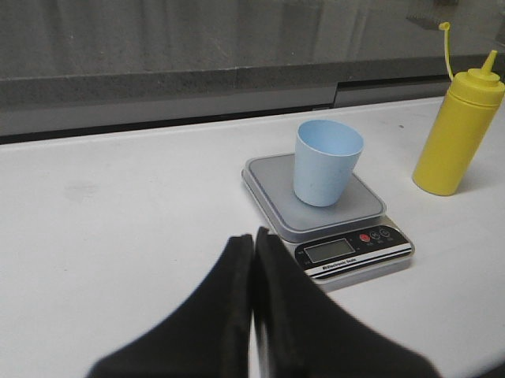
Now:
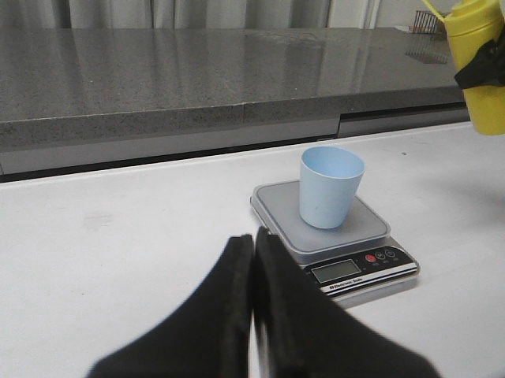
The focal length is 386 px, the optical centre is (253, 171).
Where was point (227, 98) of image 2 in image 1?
[219, 61]
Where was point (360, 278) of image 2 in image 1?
[353, 258]
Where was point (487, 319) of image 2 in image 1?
[479, 302]
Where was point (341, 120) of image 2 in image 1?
[338, 89]
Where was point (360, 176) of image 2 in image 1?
[358, 153]
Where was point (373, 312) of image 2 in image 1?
[367, 293]
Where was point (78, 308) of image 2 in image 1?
[60, 286]
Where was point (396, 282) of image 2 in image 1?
[390, 263]
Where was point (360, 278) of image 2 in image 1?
[354, 258]
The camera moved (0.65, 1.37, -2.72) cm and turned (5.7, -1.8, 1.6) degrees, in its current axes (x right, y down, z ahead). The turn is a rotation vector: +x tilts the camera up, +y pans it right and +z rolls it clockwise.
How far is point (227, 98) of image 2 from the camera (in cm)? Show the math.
In image 1: (219, 61)
Lens distortion: small
Without the rotation = (219, 61) rotated by (-5.7, 1.8, -1.6) degrees = (229, 102)
Disparity in y = 102 - 98 = 4 px, too small to triangulate
Depth ≈ 66.3 cm
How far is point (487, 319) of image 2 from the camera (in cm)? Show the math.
In image 1: (479, 302)
Lens distortion: small
Without the rotation = (479, 302) rotated by (-5.7, 1.8, -1.6) degrees = (509, 343)
Disparity in y = 343 - 319 = 24 px
Pixels from centre = 343 - 171 = 172 px
Depth = (focal length · move down - pixels from centre · move ahead) / disparity = (386 · 1.37 - 172 · (-2.72)) / 24 = (528.82 - (-467.84)) / 24 = 996.66 / 24 = 41.5 cm
